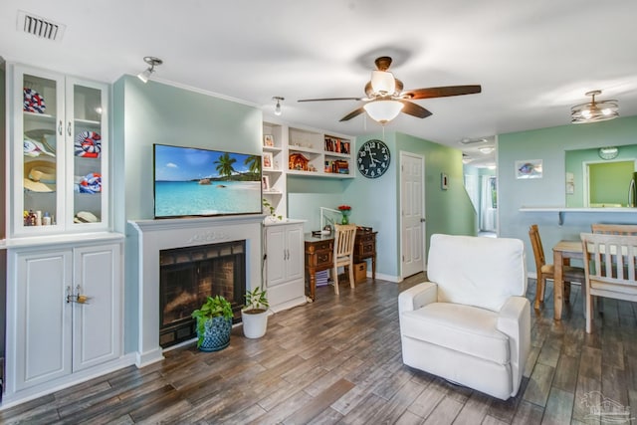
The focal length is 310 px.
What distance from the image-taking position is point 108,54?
222 cm

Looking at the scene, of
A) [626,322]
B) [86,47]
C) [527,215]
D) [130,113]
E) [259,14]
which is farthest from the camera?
[527,215]

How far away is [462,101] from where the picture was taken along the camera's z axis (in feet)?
11.1

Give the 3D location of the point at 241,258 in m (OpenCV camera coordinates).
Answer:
(-0.81, 0.48, 3.27)

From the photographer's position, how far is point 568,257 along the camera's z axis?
3242 mm

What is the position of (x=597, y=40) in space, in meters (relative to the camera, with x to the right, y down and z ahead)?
(1.89, -1.17, 2.12)

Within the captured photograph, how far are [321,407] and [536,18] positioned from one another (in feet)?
8.75

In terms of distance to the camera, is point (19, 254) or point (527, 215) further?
point (527, 215)

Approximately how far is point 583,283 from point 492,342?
7.05ft

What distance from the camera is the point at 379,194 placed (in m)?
5.01

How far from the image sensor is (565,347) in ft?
8.62

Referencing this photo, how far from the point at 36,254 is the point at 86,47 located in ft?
4.72

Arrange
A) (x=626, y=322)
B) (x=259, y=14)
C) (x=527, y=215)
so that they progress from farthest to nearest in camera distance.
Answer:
(x=527, y=215)
(x=626, y=322)
(x=259, y=14)

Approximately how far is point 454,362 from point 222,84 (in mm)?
2875

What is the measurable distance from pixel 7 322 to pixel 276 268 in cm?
220

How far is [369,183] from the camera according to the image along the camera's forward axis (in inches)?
202

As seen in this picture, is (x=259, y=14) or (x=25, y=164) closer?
(x=259, y=14)

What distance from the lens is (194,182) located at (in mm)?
2836

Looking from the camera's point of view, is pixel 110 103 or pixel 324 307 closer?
pixel 110 103

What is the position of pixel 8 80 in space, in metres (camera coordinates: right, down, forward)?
(-2.21, -0.95, 2.24)

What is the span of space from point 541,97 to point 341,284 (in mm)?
3349

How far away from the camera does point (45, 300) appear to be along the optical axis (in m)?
2.16

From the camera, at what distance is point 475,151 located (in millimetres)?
6875
